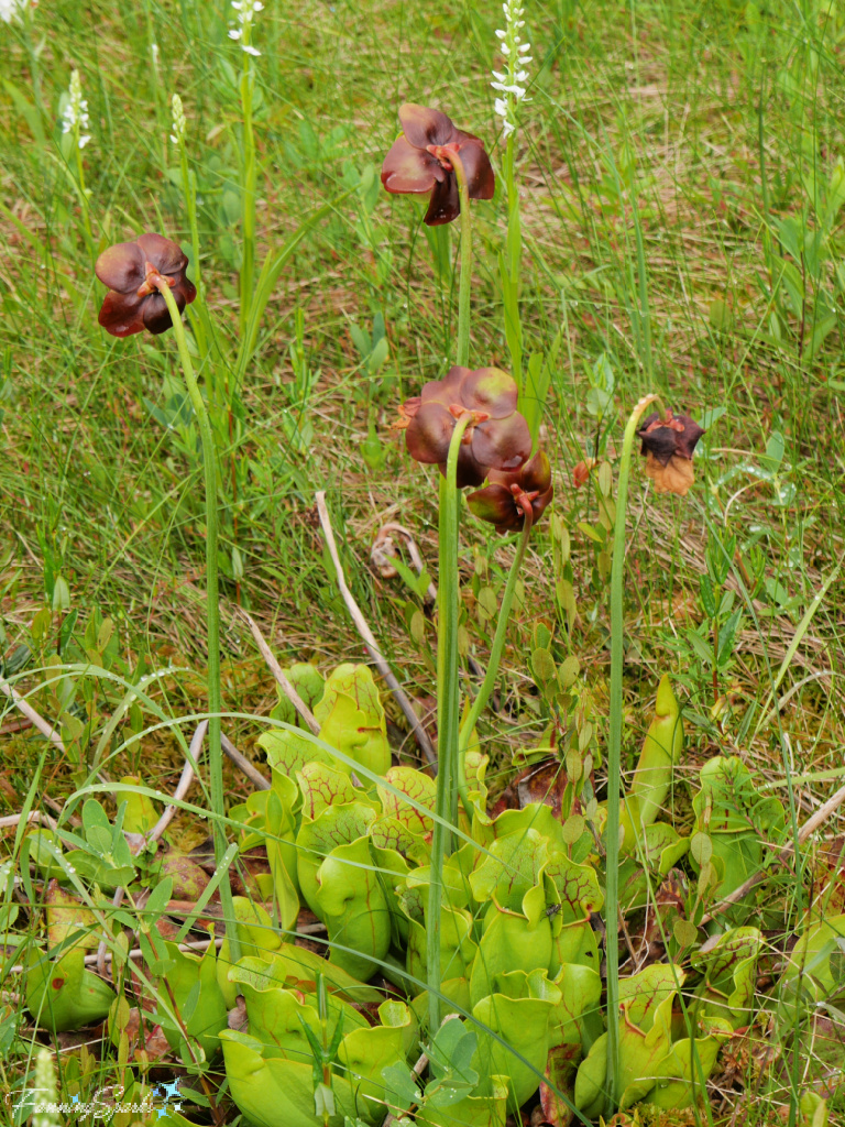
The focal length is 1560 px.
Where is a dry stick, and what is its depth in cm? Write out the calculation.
Pixel: (369, 636)
Edge pixels: (315, 494), (429, 762)
Size in pixels = sqrt((429 - 315)^2 + (762 - 494)^2) = 291 px
Real size ≈ 17.5 cm
Depth = focal length * real size / size in pixels = 1560 * 17.5 / 291 = 93.8 cm
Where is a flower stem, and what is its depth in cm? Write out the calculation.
Pixel: (615, 756)
Edge pixels: (610, 1112), (649, 395)
Size in pixels = sqrt((649 - 610)^2 + (1112 - 395)^2) = 718 px
Real size ≈ 31.5 cm
Depth = focal length * real size / size in pixels = 1560 * 31.5 / 718 = 68.4 cm
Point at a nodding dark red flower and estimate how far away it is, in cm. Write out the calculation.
Pixel: (482, 429)
Edge pixels: (401, 414), (528, 431)
Size in pixels = sqrt((528 - 401)^2 + (431 - 414)^2) = 128 px
Real size ≈ 5.4 cm
Depth = focal length * real size / size in pixels = 1560 * 5.4 / 128 = 65.8 cm
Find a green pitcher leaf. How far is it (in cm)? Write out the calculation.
Pixel: (658, 755)
Edge pixels: (644, 825), (668, 677)
Size in pixels = sqrt((668 - 644)^2 + (825 - 677)^2) = 150 px
Real size ≈ 8.0 cm
Depth = focal length * real size / size in pixels = 1560 * 8.0 / 150 = 83.2 cm
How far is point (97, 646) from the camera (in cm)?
89.1
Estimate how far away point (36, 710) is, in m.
0.96
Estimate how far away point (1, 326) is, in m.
1.25
